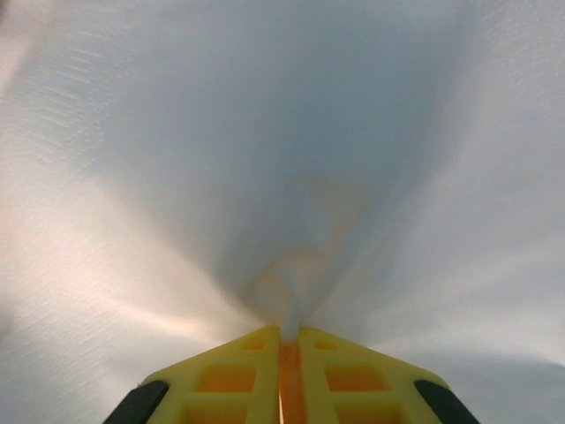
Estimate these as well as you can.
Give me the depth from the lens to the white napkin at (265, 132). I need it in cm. 9.9
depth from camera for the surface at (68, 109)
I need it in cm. 9.8
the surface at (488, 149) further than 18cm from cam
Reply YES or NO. NO.
